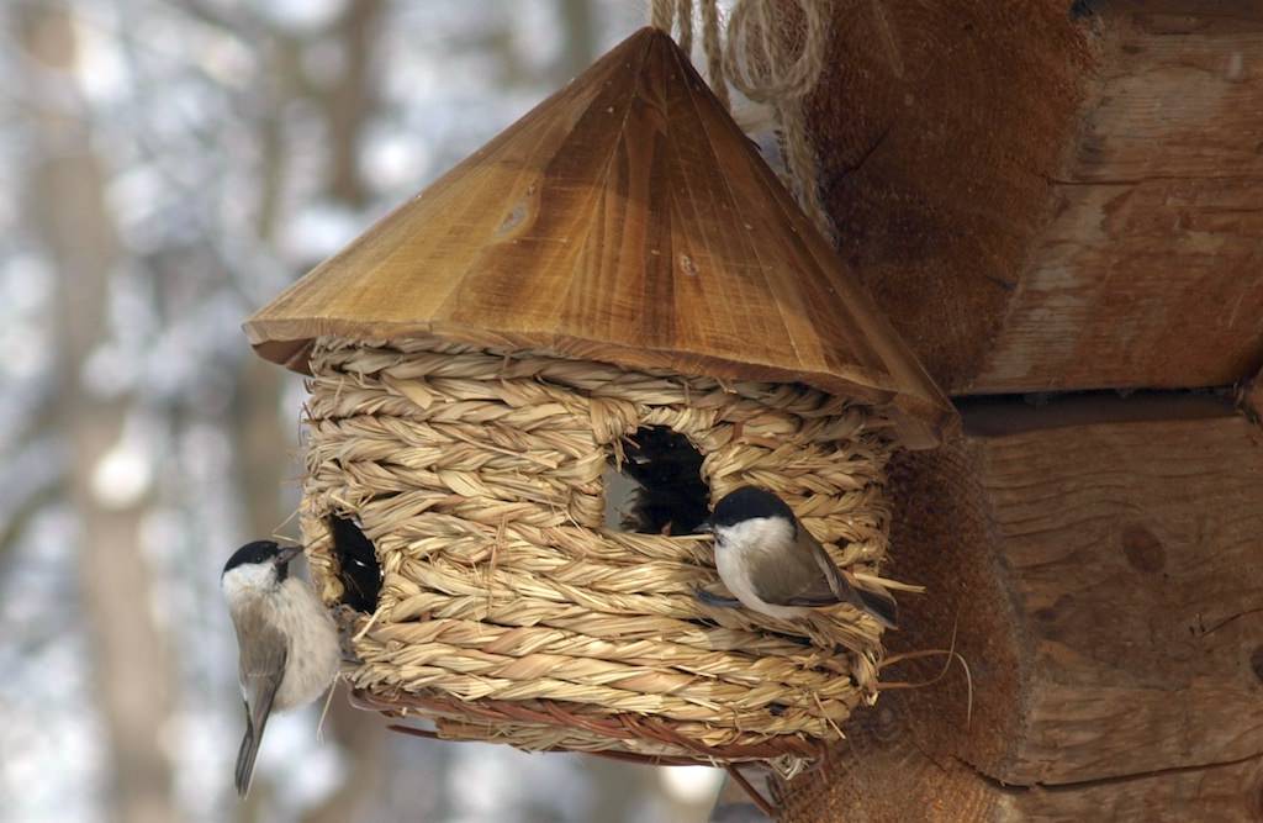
Please compare the woven straw birdhouse and the chickadee at x=275, y=641 and say which is nearer to the camera. Tell me briefly.
=> The woven straw birdhouse, I think.
How far back from the lens is the wooden pyramid roof? Tell me briefly.
=> The wooden pyramid roof sits about 90.7 centimeters away.
I want to know how far the spot at pixel x=1071, y=560 is from the camera. Tell me briefly.
=> Roughly 100.6 centimeters.
depth from camera for the spot at pixel x=1236, y=434
Tell me briefly.
=> About 106.6 centimeters from the camera.
How far is the wooden pyramid roof at x=614, y=251 located from the woven straw birdhouse at x=580, y=399? Tell me briefly.
=> I get 6.1 centimeters.
Depth of the spot at pixel x=350, y=320 from the viewer? Tell me briefly.
=> The spot at pixel x=350, y=320 sits about 89.9 centimeters away.
depth from camera for the spot at pixel x=1182, y=339
Tell me briefly.
=> I'd estimate 105.6 centimeters.
